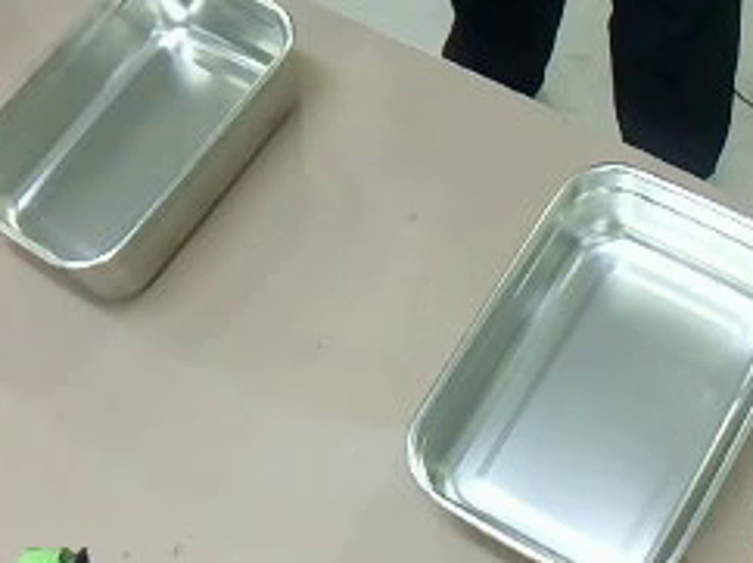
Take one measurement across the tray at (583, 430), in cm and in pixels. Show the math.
Real span ~ 13.4 cm
Edges: (485, 309), (742, 441)
Apparent span = sqrt((742 - 485)**2 + (441 - 309)**2) = 289 px
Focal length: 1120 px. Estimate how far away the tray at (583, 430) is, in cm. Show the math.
Depth = focal length * real span / apparent span = 1120 * 13.4 / 289 = 51.9 cm
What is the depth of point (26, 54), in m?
0.671
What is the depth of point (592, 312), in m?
0.546
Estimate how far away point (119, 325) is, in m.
0.581
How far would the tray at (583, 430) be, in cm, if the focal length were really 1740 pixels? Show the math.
Depth = focal length * real span / apparent span = 1740 * 13.4 / 289 = 80.7 cm
